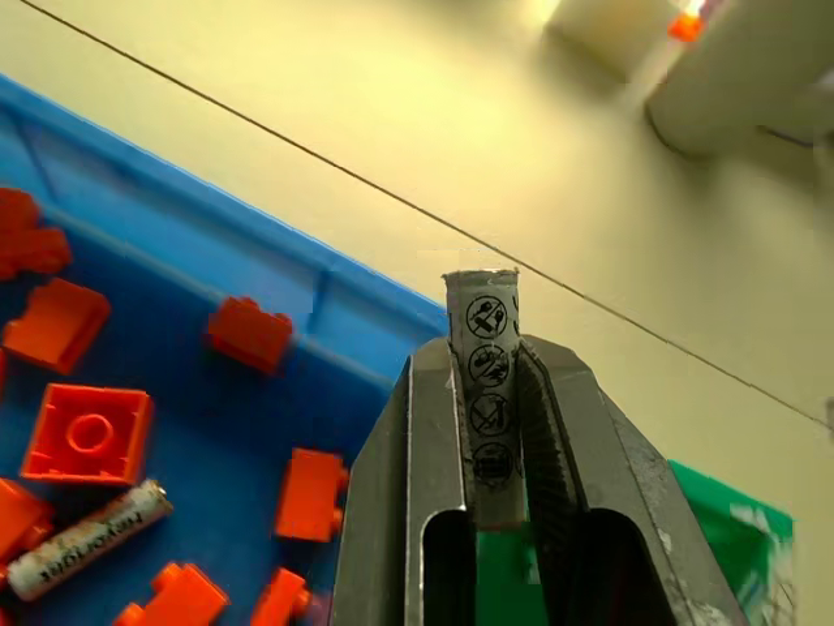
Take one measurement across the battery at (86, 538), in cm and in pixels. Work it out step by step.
Real span ≈ 1.2 cm
Endpoints: (78, 524), (98, 556)
Span in the image = √((98 − 78)² + (556 − 524)²) = 38 px
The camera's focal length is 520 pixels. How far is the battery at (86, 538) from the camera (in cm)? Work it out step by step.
Distance from the camera = focal length × real span ÷ span in the image = 520 × 1.2 ÷ 38 = 16.4 cm
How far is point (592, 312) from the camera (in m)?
0.28
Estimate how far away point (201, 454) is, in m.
0.19
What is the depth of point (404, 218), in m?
0.27
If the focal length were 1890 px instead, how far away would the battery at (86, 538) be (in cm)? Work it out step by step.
Distance from the camera = focal length × real span ÷ span in the image = 1890 × 1.2 ÷ 38 = 59.7 cm
